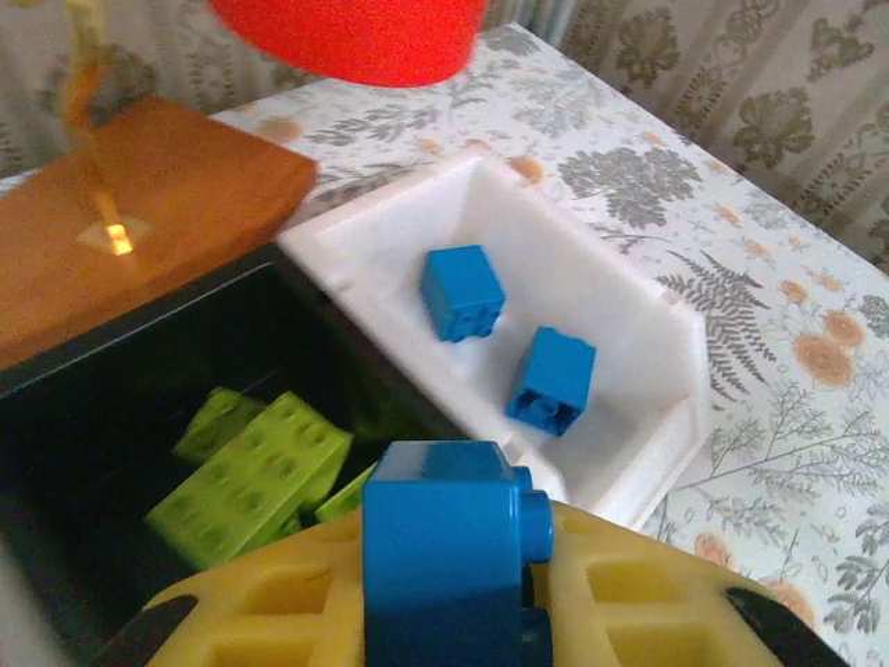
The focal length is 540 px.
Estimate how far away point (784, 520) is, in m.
0.277
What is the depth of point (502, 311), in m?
0.308
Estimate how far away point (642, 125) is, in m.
0.473
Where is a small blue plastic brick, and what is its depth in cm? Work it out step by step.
Location: (442, 542)
Opposite edges: (363, 553), (552, 553)
Span in pixels = 552 − 363 = 189 px
Actual span ≈ 2.4 cm
Depth = focal length × actual span ÷ span in pixels = 540 × 2.4 ÷ 189 = 6.9 cm
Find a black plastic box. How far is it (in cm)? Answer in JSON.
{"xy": [84, 417], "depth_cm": 18.0}
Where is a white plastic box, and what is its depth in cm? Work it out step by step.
Location: (367, 257)
Opposite edges: (360, 198), (692, 458)
Span in pixels = √((692 − 360)² + (458 − 198)²) = 422 px
Actual span ≈ 19.3 cm
Depth = focal length × actual span ÷ span in pixels = 540 × 19.3 ÷ 422 = 24.7 cm
